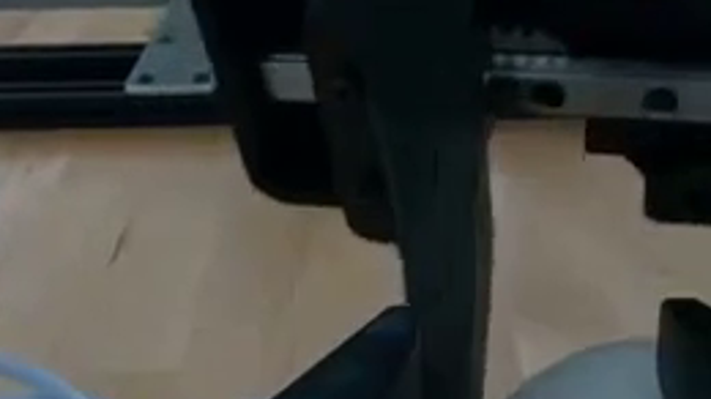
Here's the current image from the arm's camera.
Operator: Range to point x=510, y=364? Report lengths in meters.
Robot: Point x=510, y=364 sits about 0.330 meters away.
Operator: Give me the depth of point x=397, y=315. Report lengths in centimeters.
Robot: About 10.1 centimeters.
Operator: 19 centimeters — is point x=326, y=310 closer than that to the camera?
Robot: no
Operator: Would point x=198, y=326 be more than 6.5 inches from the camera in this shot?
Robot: yes
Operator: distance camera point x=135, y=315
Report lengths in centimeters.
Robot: 36.8 centimeters, roughly.
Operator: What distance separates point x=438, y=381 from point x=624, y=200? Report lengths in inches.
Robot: Estimated: 13.0 inches.
